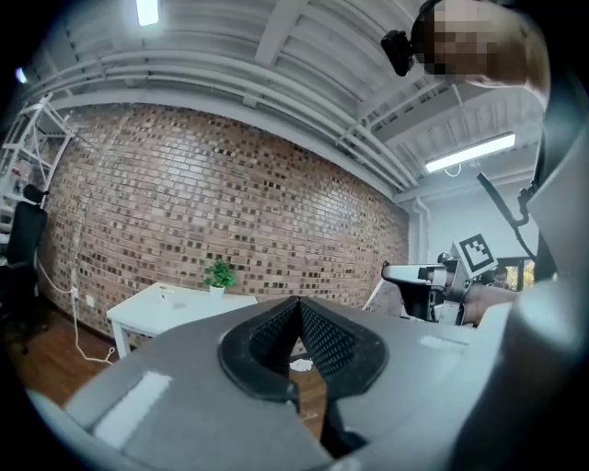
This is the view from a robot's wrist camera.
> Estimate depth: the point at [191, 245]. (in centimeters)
Around 91.5 cm
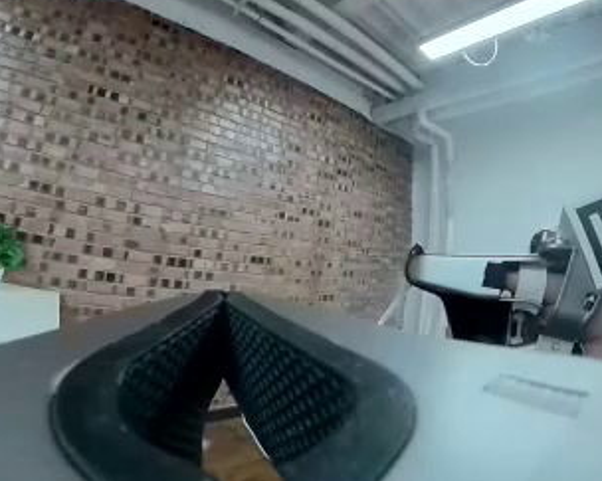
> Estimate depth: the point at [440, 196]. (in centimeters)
Around 280.4 cm
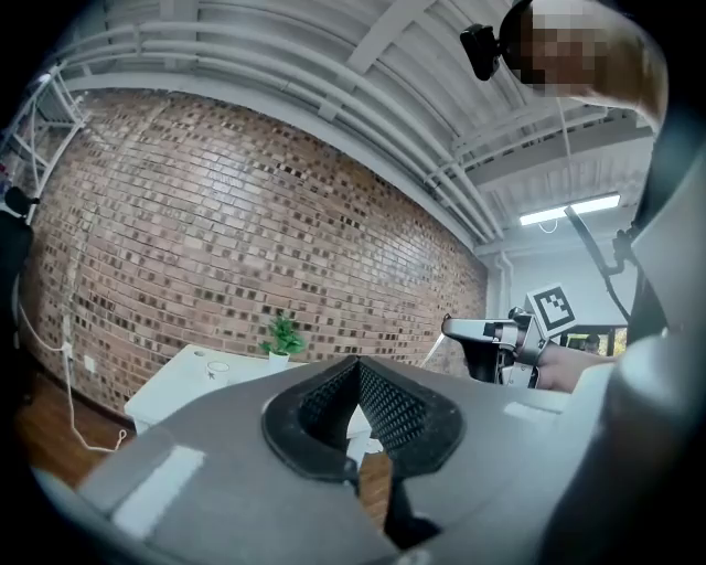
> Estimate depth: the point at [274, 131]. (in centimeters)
Around 89.7 cm
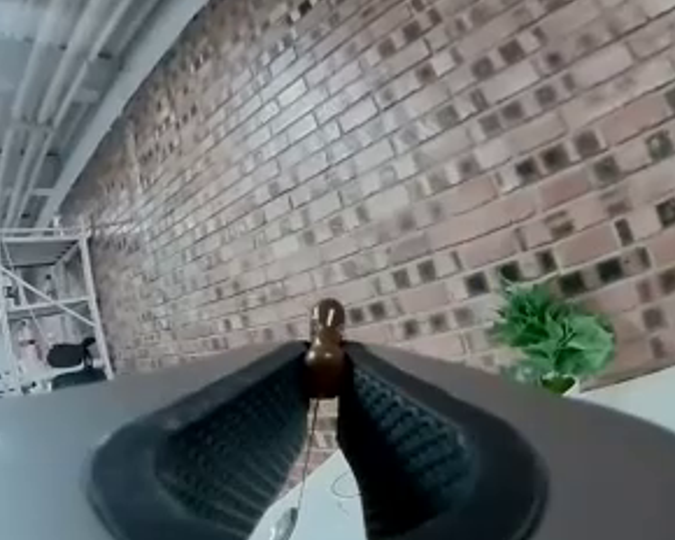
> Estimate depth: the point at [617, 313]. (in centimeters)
Around 59.0 cm
